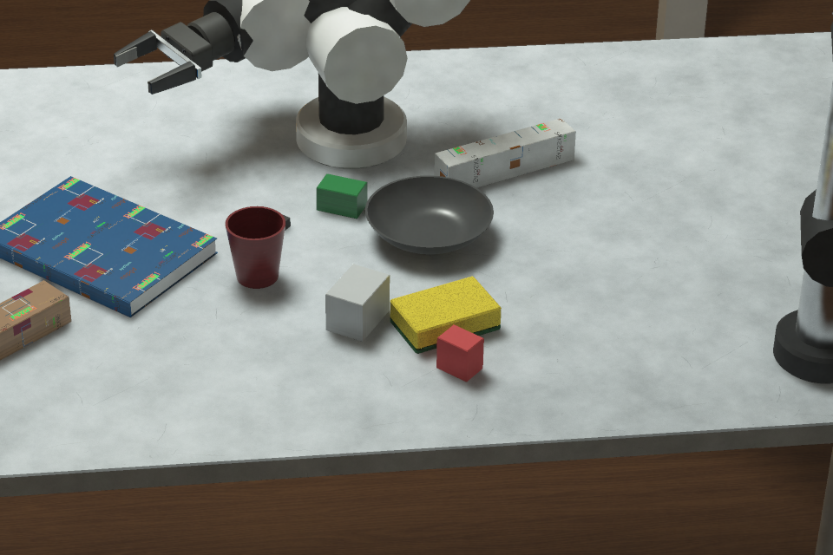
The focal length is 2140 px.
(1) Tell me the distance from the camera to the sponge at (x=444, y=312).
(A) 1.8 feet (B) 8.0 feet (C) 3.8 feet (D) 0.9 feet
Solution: B
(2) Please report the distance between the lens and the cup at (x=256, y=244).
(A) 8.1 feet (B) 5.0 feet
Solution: A
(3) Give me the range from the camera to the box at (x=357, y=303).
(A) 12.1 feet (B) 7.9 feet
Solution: B
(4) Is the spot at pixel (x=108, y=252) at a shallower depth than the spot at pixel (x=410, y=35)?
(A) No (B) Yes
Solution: B
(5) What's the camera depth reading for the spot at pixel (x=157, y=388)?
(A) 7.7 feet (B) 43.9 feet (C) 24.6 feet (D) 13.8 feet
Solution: A
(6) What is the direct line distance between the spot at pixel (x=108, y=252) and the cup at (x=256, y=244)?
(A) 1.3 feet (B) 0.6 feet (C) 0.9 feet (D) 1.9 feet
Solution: B
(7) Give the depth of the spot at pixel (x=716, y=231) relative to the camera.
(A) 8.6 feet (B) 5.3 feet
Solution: A
